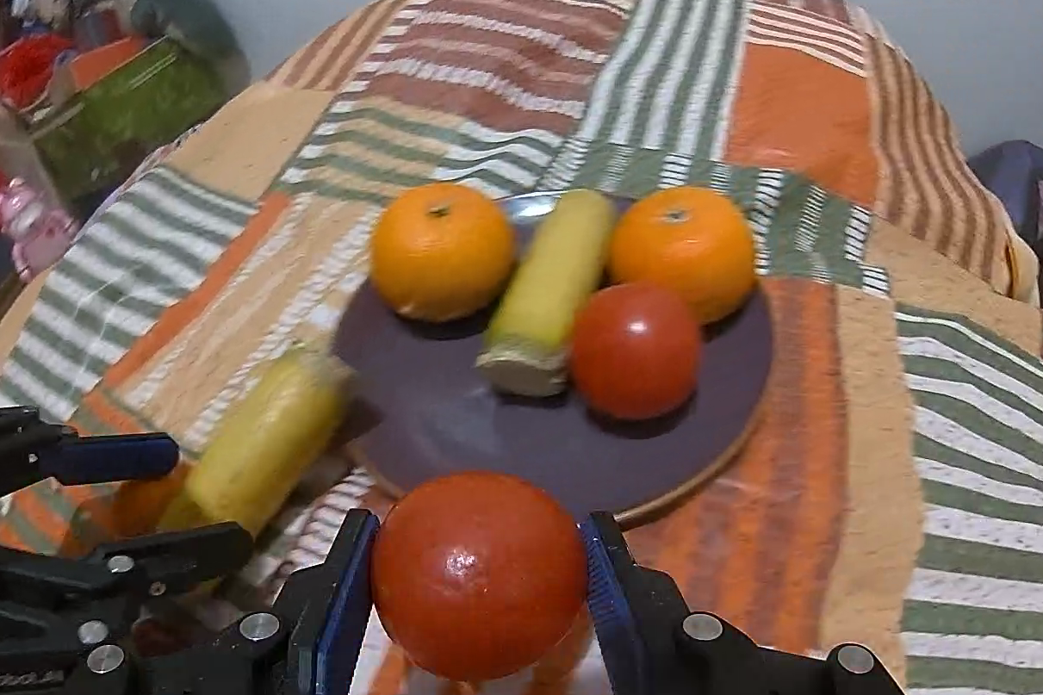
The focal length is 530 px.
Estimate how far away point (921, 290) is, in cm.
20.2
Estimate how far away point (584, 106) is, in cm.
34.9
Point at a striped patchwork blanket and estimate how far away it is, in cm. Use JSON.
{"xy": [914, 500], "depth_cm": 14.2}
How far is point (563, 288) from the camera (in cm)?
20.8
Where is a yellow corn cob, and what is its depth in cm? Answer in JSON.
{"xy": [522, 356], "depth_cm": 19.1}
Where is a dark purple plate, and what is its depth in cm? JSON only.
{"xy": [431, 414], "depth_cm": 21.9}
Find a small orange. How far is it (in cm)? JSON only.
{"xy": [440, 244], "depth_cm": 21.5}
